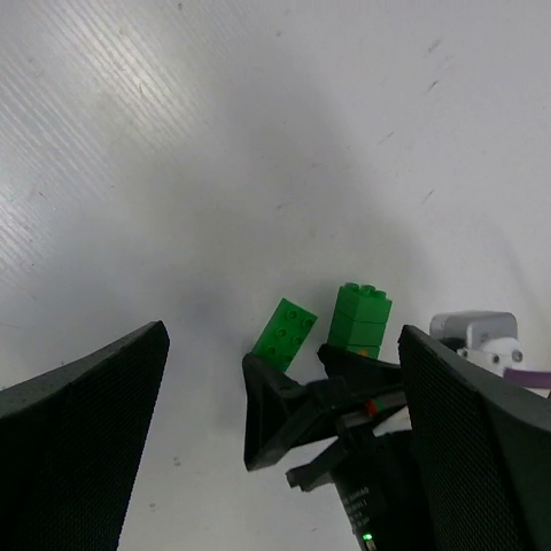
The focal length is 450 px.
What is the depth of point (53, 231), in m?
0.274
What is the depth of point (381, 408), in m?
0.226
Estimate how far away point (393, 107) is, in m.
0.342
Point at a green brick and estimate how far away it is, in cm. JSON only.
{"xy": [289, 326], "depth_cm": 34.5}
